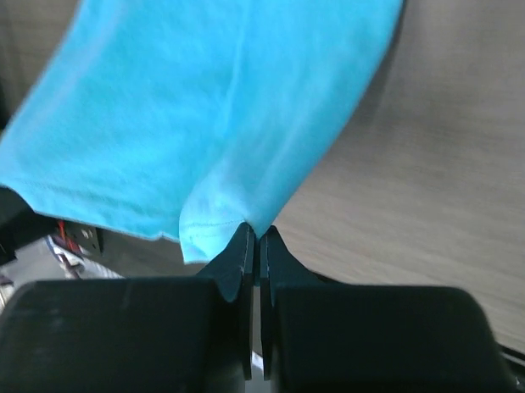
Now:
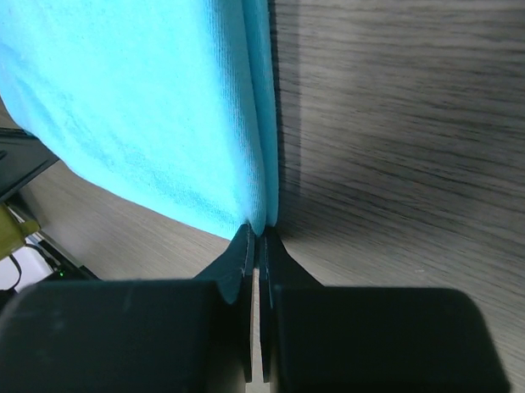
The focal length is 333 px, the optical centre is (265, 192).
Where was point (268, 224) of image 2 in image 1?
moved
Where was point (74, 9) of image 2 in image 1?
out of view
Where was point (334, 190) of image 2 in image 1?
moved
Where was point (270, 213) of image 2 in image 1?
moved
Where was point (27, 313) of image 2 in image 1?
on the gripper
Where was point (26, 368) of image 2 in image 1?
on the gripper
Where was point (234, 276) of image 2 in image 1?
on the gripper
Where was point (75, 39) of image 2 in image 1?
out of view
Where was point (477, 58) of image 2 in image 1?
out of view
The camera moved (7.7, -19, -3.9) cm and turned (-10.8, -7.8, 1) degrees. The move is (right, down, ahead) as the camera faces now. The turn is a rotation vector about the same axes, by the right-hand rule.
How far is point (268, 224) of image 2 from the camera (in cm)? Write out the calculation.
In image 1: it moved, so can't triangulate
Depth ~ 13.9 cm
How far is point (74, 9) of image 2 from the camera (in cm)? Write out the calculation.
In image 1: out of view, so can't triangulate
Depth ~ 13.6 cm
